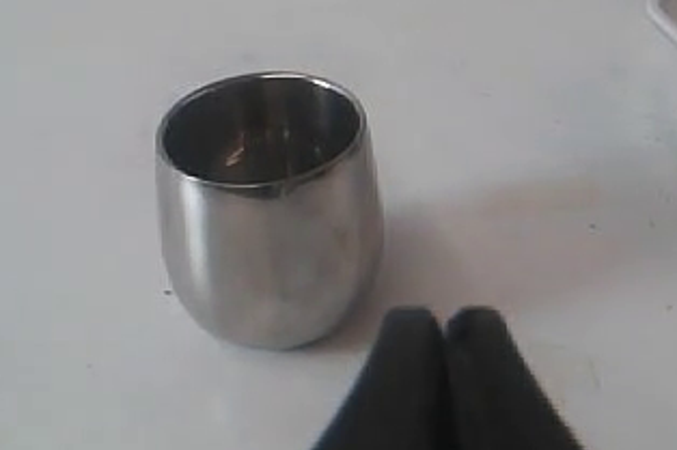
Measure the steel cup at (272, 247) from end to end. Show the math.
True size ≈ 9.6 cm
Opposite edges: (260, 73), (280, 350)
Size in pixels = √((280 - 260)² + (350 - 73)²) = 278 px
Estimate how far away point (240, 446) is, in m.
0.317
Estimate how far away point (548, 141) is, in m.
0.460
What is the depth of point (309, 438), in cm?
31.9
